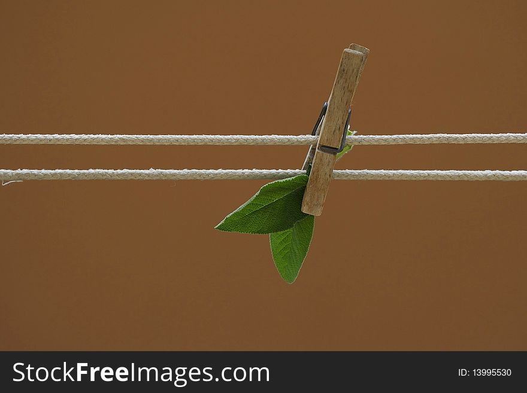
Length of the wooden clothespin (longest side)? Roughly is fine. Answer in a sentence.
In the real world, the longest dimension of the wooden clothespin is about 73 millimeters.

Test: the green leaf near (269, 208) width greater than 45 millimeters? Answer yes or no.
no

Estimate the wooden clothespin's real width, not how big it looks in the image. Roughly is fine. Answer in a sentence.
Side to side, the width of the wooden clothespin is about 10 millimeters.

